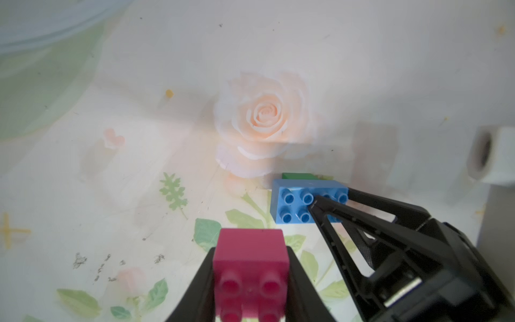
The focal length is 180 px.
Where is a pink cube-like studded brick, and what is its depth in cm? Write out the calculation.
Pixel: (251, 262)
Edges: (214, 275), (287, 275)
Span in pixels = 287 - 214 = 73 px
Actual span: about 3.0 cm
Depth = focal length * actual span / span in pixels = 180 * 3.0 / 73 = 7.4 cm
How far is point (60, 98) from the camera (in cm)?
14.6
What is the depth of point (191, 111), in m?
0.164
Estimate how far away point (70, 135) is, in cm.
15.2
